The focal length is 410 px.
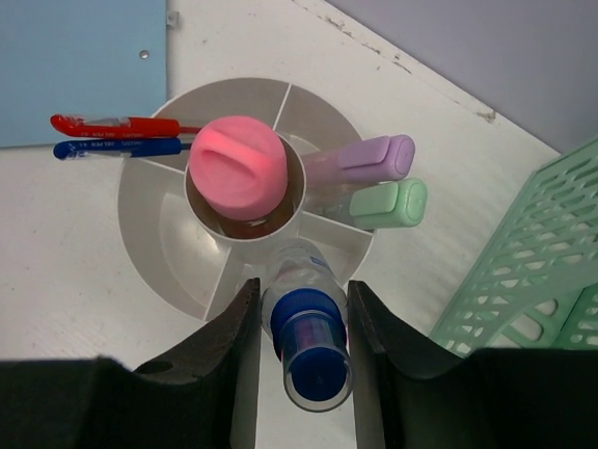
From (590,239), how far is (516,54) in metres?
0.16

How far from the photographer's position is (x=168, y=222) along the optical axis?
0.32m

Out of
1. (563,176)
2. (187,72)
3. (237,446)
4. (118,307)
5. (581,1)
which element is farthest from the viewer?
(187,72)

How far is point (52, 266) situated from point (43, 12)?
0.703 ft

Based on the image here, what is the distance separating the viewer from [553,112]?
1.026 feet

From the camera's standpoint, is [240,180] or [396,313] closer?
[240,180]

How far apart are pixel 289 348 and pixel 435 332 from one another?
22.3 centimetres

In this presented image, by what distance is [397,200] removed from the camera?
18.8cm

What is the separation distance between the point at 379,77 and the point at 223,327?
0.31 m

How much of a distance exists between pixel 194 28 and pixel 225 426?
1.166 ft

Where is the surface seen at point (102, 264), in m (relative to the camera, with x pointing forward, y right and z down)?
(0.313, -0.149, 0.030)

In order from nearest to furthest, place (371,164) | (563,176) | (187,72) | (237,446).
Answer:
(237,446) < (371,164) < (563,176) < (187,72)

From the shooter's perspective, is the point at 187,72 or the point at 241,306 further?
the point at 187,72

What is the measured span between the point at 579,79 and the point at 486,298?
6.57 inches

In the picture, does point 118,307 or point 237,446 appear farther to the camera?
point 118,307

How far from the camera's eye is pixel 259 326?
0.414 feet

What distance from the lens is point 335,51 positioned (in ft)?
1.17

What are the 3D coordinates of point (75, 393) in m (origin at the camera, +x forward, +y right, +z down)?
(0.035, -0.019, 0.015)

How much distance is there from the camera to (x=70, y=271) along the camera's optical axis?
311mm

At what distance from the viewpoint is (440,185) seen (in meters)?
0.34

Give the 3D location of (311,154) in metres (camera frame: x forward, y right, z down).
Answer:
(0.265, 0.008, -0.045)

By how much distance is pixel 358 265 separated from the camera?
0.22 meters

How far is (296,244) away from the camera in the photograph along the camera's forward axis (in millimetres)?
194
